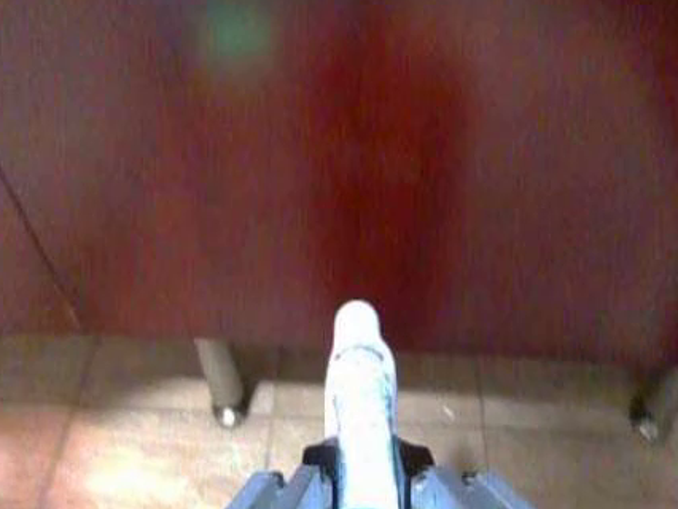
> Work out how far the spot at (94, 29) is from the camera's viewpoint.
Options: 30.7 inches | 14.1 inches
14.1 inches
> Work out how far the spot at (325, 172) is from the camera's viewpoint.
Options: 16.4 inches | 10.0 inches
16.4 inches
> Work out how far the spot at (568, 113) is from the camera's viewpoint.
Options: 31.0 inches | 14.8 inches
14.8 inches
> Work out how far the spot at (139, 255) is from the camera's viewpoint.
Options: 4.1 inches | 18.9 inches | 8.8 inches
18.9 inches
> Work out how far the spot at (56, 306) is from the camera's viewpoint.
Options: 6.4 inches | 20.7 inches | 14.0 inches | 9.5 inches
20.7 inches
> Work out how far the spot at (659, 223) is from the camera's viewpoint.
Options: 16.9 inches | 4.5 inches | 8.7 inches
16.9 inches
